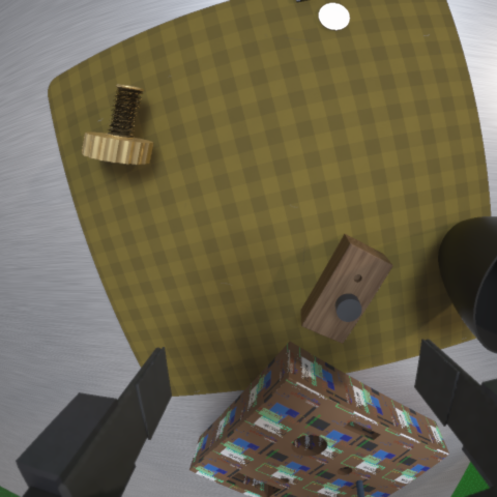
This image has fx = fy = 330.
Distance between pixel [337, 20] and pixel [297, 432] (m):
0.302 meters
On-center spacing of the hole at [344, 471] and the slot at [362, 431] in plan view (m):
0.059 meters
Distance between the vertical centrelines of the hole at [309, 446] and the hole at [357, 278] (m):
0.144 meters
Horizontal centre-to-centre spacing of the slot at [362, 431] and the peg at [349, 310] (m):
0.107 meters
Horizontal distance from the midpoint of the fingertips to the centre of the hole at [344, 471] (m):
0.187 meters
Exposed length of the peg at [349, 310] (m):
0.009 meters
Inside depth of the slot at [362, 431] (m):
0.012 meters
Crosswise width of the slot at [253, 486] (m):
0.025 meters
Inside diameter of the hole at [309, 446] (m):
0.030 meters
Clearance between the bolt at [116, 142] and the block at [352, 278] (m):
0.140 meters
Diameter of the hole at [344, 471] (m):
0.014 meters
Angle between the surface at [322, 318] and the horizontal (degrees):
0°
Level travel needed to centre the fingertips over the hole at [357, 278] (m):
0.041 meters
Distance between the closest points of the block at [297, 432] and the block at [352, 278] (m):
0.030 meters
